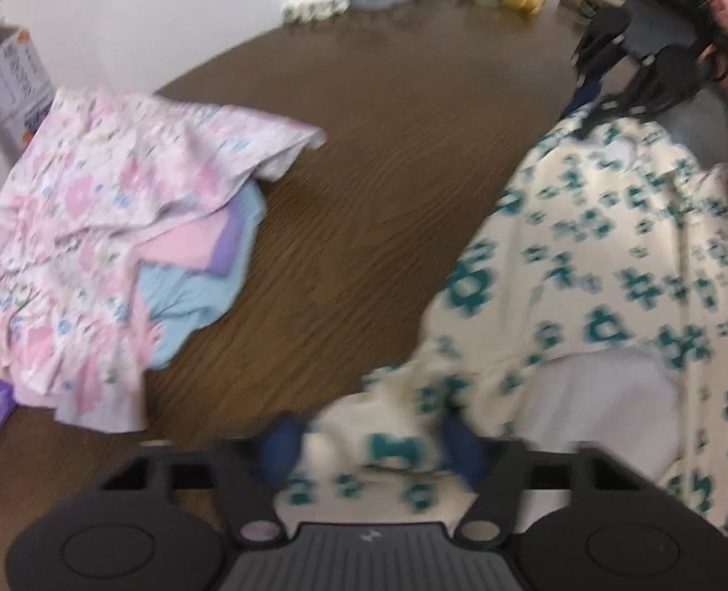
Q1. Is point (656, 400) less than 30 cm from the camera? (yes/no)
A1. yes

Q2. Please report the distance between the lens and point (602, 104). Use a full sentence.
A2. The picture puts point (602, 104) at a depth of 25.7 cm.

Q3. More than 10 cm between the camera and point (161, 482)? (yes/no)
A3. no

